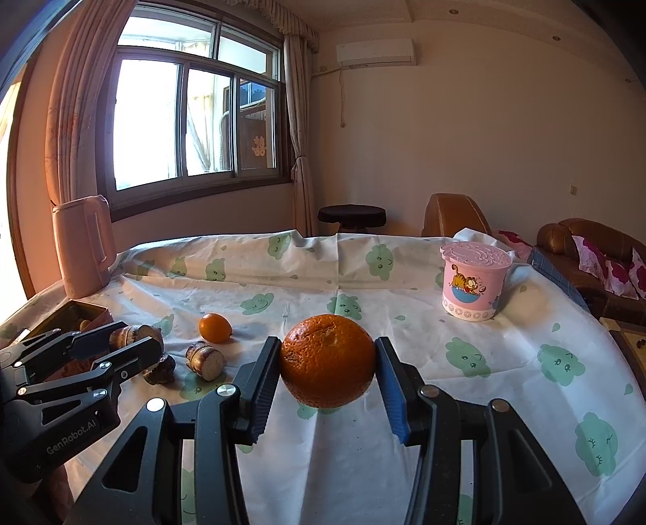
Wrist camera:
### I need to know which is nearer the camera, the spot at (381, 91) or the spot at (326, 141). Tell me briefly.
The spot at (381, 91) is the nearer one.

### Estimate how far from the lens the spot at (320, 153) is. Tell me briefly.
I'd estimate 2.39 meters.

### If you measured straight from the spot at (320, 153) to the spot at (381, 91) with a ruler, what would you get? Tell me briefly.
Just about 0.94 meters.

### the spot at (191, 290) or the spot at (260, 88) nearer to camera
Tell me briefly.
The spot at (191, 290) is closer to the camera.

### Distance of the spot at (296, 240) from the lens? Tell me briefly.
It's about 0.43 meters away.

